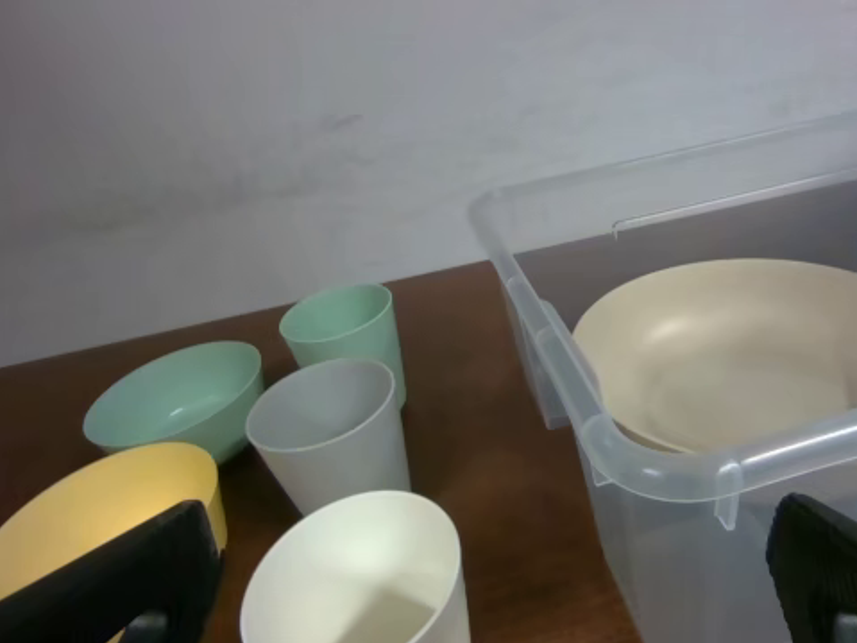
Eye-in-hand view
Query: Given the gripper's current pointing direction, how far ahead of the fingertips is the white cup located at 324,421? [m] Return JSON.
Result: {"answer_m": 0.203}
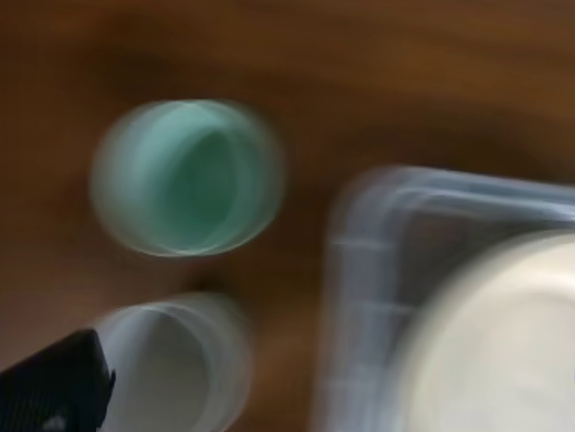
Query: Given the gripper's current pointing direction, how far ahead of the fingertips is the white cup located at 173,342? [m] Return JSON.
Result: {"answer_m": 0.160}
